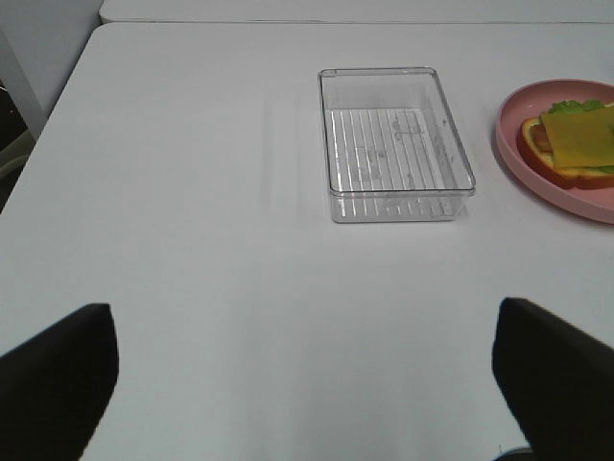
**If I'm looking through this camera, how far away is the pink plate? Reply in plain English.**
559 mm from the camera.

